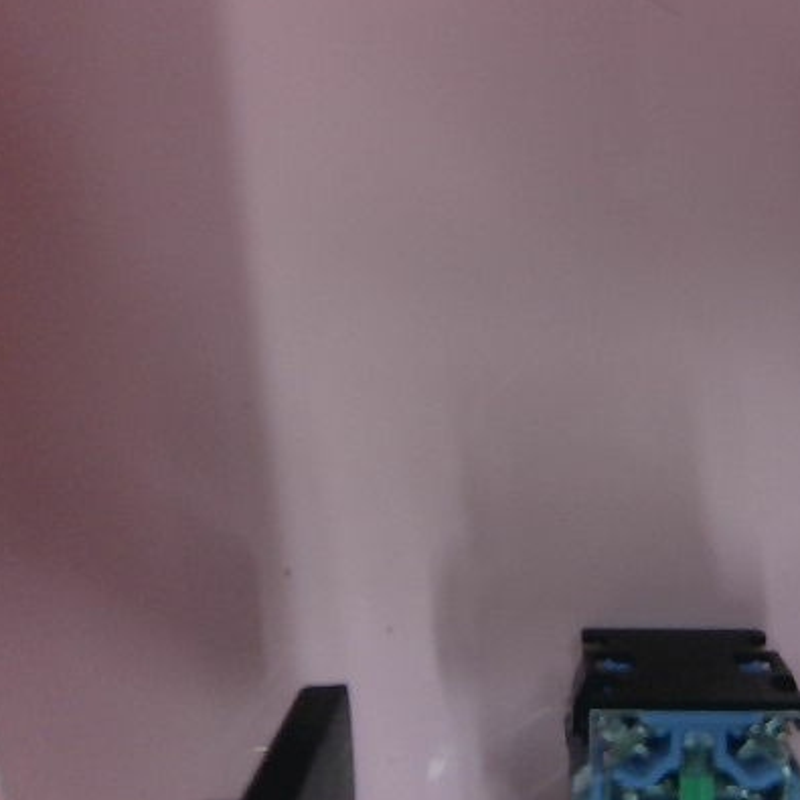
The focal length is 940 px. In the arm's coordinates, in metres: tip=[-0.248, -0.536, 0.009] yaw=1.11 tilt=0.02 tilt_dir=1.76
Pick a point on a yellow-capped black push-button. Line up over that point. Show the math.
Yellow-capped black push-button: at (693, 752)
Spot straight below the gripper: (613, 706)
Gap right in the image: about 0.011 m
Gap up in the image: about 0.003 m
Image right, in the arm's axes = (cos(yaw), sin(yaw)) = (cos(1.11), sin(1.11)) = (0.445, 0.896)
Image up, in the arm's axes = (-sin(yaw), cos(yaw)) = (-0.896, 0.445)
Move = gap right * image right + gap up * image up = 0.011 * (0.445, 0.896) + 0.003 * (-0.896, 0.445) = (0.002, 0.011) m
Goal = tip + move = (-0.248, -0.536) + (0.002, 0.011) = (-0.246, -0.525) m
Length of the move = sqrt(0.002^2 + 0.011^2) = 0.011 m
Lined up already (within 0.02 m)? 0.011 < 0.02, so yes
